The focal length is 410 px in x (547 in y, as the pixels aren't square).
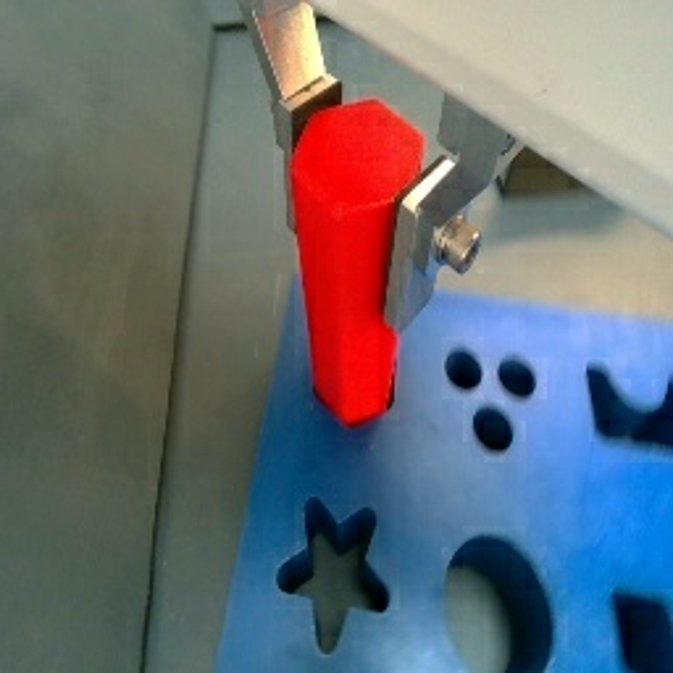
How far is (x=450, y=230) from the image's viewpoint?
0.359 ft

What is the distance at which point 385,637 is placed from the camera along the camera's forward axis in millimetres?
159

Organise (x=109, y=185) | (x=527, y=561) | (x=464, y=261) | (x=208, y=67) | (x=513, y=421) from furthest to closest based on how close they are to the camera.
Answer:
(x=208, y=67) > (x=109, y=185) > (x=513, y=421) > (x=527, y=561) > (x=464, y=261)

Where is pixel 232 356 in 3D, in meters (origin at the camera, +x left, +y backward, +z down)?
(0.064, -0.274, 0.008)

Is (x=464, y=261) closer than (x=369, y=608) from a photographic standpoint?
Yes

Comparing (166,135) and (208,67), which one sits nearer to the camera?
(166,135)

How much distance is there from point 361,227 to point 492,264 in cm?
21.7

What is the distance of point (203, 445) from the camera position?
0.25m

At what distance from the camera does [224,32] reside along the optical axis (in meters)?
0.45

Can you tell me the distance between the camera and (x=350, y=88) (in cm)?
40.1

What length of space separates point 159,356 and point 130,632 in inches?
4.59

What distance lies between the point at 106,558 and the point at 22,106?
7.88 inches

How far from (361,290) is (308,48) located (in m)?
0.06

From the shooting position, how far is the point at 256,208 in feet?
1.09

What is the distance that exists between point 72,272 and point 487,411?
0.761 feet

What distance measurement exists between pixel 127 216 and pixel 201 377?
0.10 meters

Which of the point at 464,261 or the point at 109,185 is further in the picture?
the point at 109,185

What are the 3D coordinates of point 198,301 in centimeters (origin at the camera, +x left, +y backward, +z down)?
(9.3, -29.4, -2.1)

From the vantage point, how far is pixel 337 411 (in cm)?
18.9

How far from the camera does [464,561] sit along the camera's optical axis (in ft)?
0.65

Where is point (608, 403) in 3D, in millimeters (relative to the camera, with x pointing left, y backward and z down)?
(-144, -210, 25)

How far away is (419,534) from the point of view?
17.5cm

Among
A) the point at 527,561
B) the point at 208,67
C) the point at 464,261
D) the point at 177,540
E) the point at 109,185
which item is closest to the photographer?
the point at 464,261
